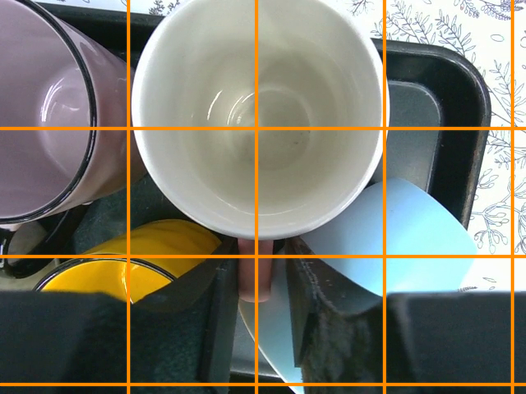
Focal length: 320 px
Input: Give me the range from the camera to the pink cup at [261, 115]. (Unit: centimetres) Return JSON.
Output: {"value_cm": 14.9}
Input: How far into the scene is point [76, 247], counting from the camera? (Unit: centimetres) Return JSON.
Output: {"value_cm": 22.0}
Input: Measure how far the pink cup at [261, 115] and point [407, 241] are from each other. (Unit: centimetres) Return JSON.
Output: {"value_cm": 8.8}
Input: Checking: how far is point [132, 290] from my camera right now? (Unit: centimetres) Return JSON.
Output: {"value_cm": 21.2}
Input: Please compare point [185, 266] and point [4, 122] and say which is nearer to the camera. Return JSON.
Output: {"value": "point [185, 266]"}
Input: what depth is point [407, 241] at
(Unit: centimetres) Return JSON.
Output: {"value_cm": 14.5}
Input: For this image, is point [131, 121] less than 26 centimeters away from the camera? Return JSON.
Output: {"value": true}
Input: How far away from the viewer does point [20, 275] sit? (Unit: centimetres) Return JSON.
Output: {"value_cm": 15.1}
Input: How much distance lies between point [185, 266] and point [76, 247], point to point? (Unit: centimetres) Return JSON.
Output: {"value_cm": 12.3}
